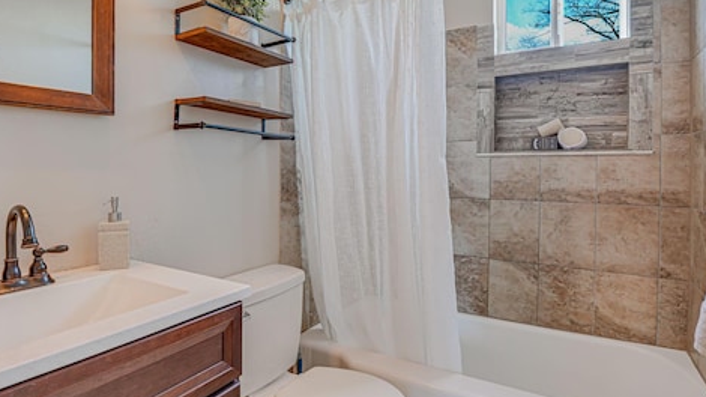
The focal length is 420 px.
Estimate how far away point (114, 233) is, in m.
1.170
